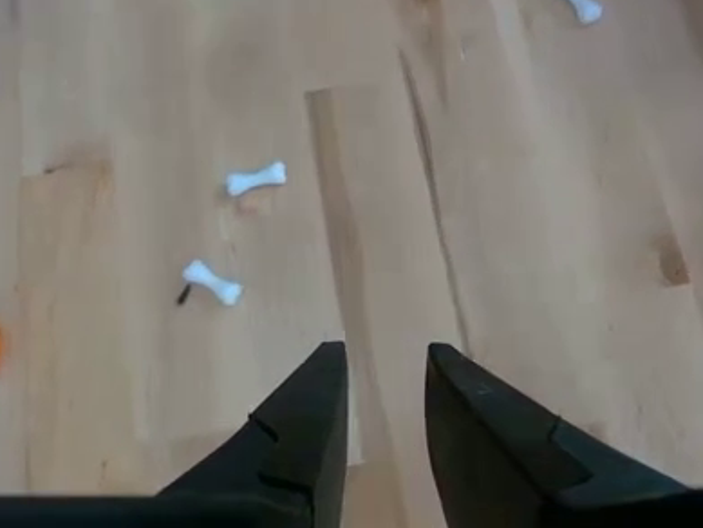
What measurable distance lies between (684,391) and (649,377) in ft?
0.041

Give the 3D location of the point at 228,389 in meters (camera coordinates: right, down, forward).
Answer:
(-0.048, 0.049, 0.226)

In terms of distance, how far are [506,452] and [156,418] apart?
18.6 cm

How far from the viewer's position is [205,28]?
0.882 feet

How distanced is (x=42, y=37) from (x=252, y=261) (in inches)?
6.11

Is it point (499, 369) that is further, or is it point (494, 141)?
point (494, 141)

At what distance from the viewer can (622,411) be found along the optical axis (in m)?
0.211

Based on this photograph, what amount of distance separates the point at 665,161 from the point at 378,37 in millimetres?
129

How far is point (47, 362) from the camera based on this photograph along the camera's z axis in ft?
0.771

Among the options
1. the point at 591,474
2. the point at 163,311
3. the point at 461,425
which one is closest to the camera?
the point at 591,474

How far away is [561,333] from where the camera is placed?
219 mm

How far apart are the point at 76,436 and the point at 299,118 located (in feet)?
0.517

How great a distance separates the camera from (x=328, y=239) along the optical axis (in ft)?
0.779

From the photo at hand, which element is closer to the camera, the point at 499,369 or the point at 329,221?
the point at 499,369

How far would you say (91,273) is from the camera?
243 millimetres

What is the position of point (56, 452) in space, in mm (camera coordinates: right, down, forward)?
(-115, 74, 225)

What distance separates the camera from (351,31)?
0.261 m

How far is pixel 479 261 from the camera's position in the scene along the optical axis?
230mm

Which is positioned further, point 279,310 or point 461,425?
point 279,310

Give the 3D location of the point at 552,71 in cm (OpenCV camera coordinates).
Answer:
(8.3, -8.0, 24.7)

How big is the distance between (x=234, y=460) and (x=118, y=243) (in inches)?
7.99

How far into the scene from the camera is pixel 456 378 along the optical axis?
0.293ft

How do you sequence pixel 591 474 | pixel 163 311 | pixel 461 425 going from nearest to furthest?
pixel 591 474 → pixel 461 425 → pixel 163 311
